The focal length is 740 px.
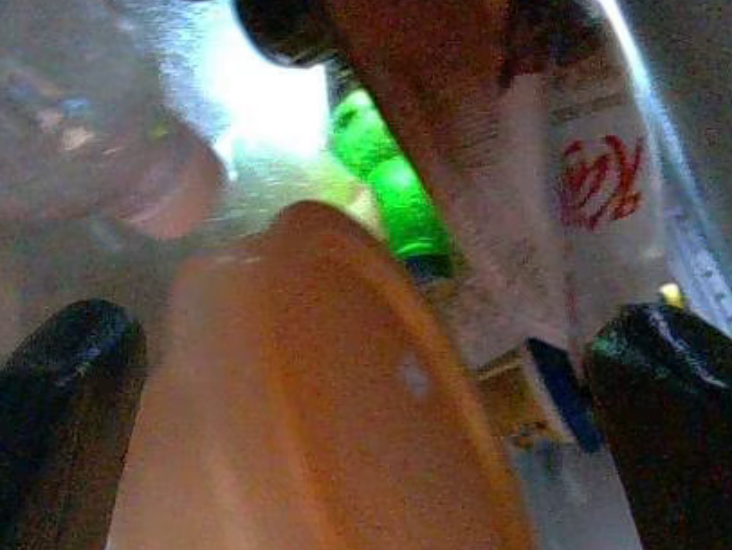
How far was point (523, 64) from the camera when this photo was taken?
1.094 feet

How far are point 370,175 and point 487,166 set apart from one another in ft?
0.472

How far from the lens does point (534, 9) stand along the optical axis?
1.110 ft

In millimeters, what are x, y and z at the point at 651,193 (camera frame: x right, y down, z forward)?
(156, -44, 413)

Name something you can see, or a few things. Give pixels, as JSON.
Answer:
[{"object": "orange bowl", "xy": [336, 489]}]

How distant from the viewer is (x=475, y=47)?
0.335 metres

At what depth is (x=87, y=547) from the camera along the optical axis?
76 mm

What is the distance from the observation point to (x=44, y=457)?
2.55 inches

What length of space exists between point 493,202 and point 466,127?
3.7cm

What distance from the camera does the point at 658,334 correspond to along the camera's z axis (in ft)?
0.288

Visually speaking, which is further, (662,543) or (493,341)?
(493,341)

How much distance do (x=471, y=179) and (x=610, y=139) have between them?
90mm

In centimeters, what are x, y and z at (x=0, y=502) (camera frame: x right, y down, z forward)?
(-3.1, 1.9, 6.0)

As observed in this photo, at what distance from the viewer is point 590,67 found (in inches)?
14.44

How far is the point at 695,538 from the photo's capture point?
78mm
